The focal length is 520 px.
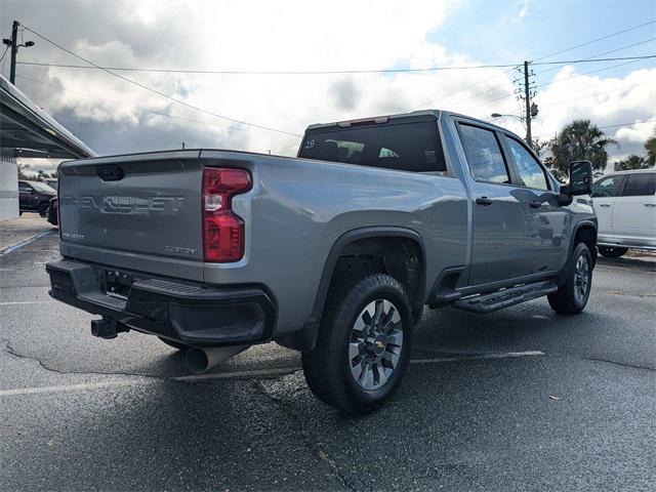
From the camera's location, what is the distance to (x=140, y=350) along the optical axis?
458 centimetres

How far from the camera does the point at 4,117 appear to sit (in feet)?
50.5

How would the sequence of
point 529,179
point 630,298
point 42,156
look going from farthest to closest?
point 42,156 → point 630,298 → point 529,179

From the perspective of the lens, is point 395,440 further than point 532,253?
No

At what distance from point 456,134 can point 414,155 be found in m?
0.38

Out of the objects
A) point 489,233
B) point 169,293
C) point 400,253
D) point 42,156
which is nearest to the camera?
point 169,293

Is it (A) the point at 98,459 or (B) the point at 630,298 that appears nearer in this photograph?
(A) the point at 98,459

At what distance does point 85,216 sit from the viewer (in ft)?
11.3

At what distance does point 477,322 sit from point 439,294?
217 centimetres

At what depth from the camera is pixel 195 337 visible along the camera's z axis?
8.25 feet

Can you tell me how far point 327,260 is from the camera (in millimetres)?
2939

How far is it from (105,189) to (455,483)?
8.52 ft

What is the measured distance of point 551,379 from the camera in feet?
13.1

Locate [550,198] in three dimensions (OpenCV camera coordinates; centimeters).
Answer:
(230, -49, 537)

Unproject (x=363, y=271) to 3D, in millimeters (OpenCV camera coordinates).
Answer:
(237, 168, 3477)

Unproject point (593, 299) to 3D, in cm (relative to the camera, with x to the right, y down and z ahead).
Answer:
(367, 74, 718)

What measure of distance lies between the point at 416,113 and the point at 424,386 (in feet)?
7.22

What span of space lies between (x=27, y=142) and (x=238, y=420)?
74.8ft

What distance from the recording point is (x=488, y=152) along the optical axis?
4.69 m

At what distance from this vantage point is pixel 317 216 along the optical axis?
2.84 metres

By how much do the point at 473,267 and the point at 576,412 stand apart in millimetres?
1312

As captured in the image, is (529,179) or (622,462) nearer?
(622,462)

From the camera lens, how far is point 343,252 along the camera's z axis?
317 centimetres
